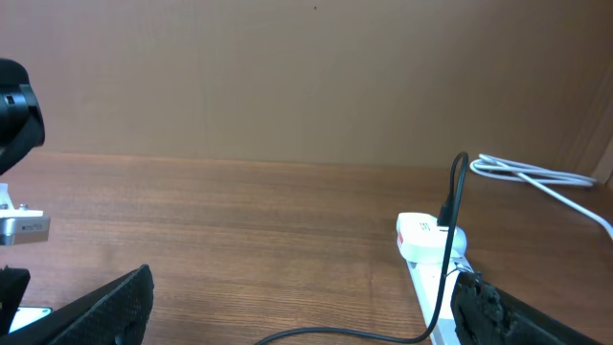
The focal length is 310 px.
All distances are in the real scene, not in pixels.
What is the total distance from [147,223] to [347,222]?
28.5 cm

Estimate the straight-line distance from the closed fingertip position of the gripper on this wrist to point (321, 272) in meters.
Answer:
0.279

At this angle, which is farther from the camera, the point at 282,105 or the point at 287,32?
the point at 282,105

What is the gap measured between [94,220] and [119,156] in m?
0.248

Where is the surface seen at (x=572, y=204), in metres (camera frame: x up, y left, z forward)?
(-0.053, -0.438, 0.501)

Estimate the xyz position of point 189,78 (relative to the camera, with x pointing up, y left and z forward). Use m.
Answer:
(0.176, 0.215, 0.581)

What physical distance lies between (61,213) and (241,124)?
32.5cm

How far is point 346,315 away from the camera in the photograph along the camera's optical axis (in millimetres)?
307

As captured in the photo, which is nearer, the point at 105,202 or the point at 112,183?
the point at 105,202

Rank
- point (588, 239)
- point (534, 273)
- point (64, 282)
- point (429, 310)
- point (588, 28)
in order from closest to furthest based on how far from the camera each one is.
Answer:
point (429, 310) < point (64, 282) < point (534, 273) < point (588, 239) < point (588, 28)

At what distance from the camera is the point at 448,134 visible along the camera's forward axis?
23.78 inches

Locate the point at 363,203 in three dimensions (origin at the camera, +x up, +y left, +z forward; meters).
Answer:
(-0.051, -0.097, 0.503)

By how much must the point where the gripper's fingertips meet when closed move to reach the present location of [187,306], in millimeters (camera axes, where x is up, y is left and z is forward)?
(-101, 117, 218)

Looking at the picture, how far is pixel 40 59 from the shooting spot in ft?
1.905

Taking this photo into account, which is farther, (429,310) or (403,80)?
(403,80)

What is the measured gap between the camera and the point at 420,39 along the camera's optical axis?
1.743ft

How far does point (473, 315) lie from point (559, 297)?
355mm

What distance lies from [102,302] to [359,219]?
412 mm

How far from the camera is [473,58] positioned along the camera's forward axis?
0.540 meters

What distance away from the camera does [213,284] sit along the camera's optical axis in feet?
1.115

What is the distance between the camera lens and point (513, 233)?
439mm

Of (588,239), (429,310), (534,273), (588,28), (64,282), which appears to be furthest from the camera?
(588,28)

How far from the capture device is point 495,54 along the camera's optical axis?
1.755 feet

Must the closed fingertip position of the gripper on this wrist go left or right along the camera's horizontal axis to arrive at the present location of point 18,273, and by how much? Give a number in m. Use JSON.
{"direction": "left", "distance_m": 0.206}

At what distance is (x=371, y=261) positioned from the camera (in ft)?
1.246

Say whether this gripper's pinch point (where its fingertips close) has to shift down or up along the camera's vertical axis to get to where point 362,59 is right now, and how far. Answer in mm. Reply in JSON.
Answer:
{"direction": "up", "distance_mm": 234}

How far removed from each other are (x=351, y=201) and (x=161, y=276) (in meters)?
0.296
